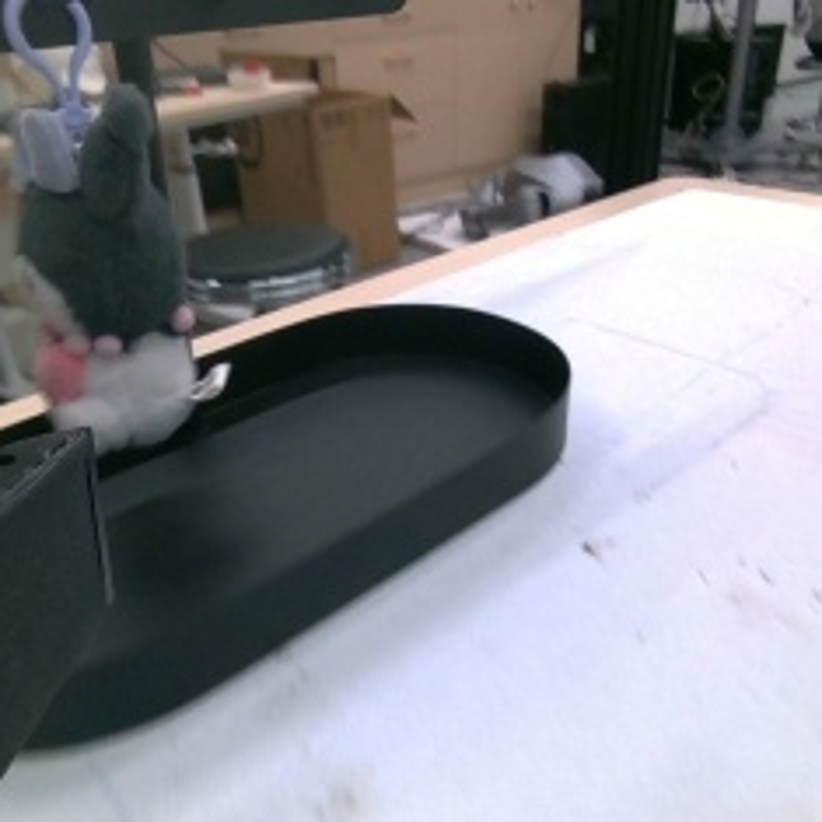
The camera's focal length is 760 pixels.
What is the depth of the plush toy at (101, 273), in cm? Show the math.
Real span ≈ 5.2 cm
Endpoints: (34, 292), (179, 252)
Apparent span = sqrt((179 - 34)^2 + (292 - 252)^2) = 150 px
Depth = focal length * real span / apparent span = 760 * 5.2 / 150 = 26.3 cm
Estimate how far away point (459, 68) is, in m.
3.042
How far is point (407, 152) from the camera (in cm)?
303.4
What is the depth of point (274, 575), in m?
0.225
